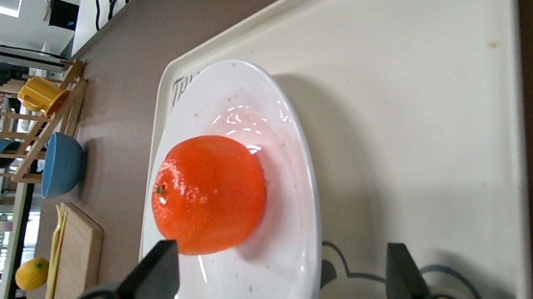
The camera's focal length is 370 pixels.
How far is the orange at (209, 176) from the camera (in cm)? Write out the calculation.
Actual size ≈ 7.1 cm
Opposite edges: (209, 135), (209, 253)
Apparent size = 253 - 135 = 118 px
Depth = focal length * actual size / apparent size = 370 * 7.1 / 118 = 22.3 cm
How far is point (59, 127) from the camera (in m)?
0.903
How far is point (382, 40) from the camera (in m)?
0.195
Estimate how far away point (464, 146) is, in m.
0.153
